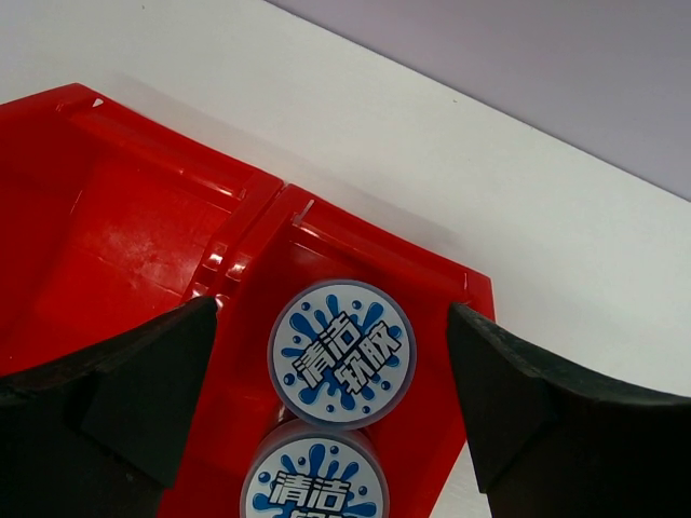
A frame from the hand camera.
Operator: please estimate depth for the small round blue-lidded plastic tub @ column 310, row 472
Round it. Reply in plain English.
Robot: The depth at the small round blue-lidded plastic tub @ column 310, row 472 is 18 centimeters.
Operator: how far do I still have to push forward to be even with the red tray @ column 131, row 220
Round it. Reply in plain English.
Robot: Looking down the gripper's axis, the fingertips are behind the red tray @ column 131, row 220 by 9 centimeters.
Operator: In this picture, the red tray @ column 131, row 220 is left of the gripper or right? Reply in plain English.
Robot: To grasp the red tray @ column 131, row 220, the jaws have to slide left.
